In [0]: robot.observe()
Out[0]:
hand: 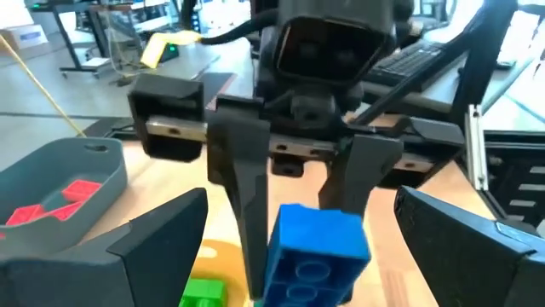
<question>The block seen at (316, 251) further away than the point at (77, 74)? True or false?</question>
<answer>false</answer>
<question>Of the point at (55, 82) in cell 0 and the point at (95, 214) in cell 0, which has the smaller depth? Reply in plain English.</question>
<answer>The point at (95, 214) in cell 0 is closest.</answer>
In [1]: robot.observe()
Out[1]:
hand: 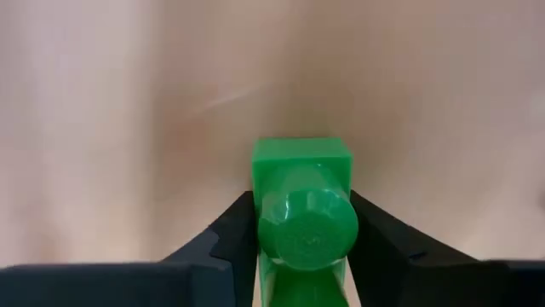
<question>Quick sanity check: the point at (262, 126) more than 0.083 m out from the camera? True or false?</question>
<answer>true</answer>
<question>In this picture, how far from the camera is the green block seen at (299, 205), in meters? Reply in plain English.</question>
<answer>0.07 m, roughly.</answer>
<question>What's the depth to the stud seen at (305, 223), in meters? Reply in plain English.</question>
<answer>0.07 m or so.</answer>
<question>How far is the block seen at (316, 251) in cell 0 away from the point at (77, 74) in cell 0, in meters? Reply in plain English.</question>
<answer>roughly 4.83 m</answer>
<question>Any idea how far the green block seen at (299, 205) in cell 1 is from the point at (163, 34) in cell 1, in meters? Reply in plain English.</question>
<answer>Roughly 0.08 m in a straight line.</answer>
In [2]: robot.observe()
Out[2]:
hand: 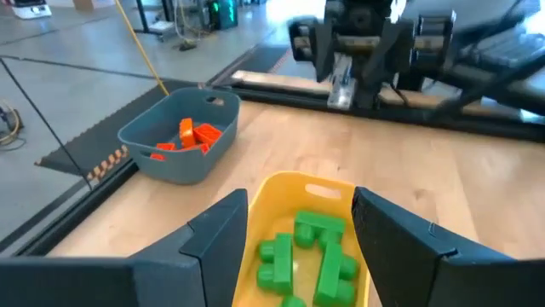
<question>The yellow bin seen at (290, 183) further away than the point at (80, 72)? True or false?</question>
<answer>false</answer>
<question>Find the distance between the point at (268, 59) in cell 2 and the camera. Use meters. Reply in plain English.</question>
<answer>It's roughly 3.32 m from the lens.</answer>
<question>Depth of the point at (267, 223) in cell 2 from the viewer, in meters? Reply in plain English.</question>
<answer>0.36 m from the camera.</answer>
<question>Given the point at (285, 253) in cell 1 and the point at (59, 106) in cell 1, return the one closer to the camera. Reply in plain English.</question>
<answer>The point at (285, 253) in cell 1, it seems.</answer>
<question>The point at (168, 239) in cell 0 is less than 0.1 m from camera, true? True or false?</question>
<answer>true</answer>
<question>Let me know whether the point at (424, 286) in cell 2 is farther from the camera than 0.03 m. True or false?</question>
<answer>true</answer>
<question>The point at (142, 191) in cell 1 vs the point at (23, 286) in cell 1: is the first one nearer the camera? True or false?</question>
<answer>false</answer>
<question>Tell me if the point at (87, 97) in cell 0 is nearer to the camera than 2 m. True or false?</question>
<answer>false</answer>
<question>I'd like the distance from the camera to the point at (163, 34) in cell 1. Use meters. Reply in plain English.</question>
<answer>It's 0.10 m away.</answer>
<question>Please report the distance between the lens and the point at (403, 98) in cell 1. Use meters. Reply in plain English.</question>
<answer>That's 0.11 m.</answer>
